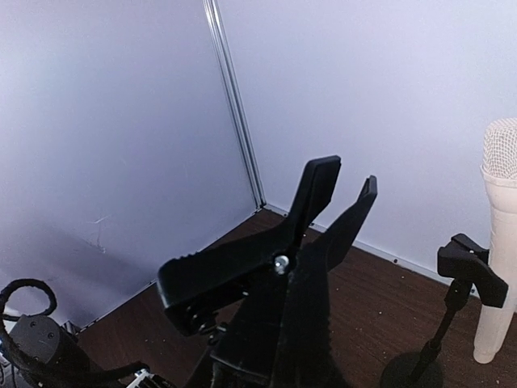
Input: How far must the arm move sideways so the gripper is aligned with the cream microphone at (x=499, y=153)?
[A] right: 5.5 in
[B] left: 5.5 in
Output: [A] right: 5.5 in
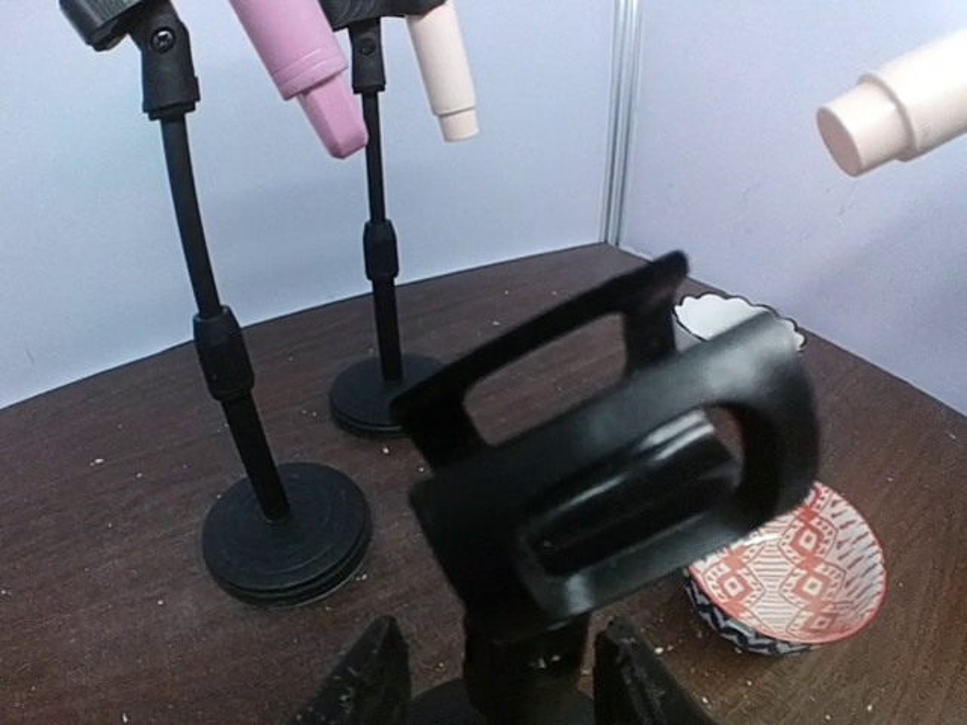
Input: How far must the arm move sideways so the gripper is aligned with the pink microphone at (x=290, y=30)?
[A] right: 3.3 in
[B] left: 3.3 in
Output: [B] left: 3.3 in
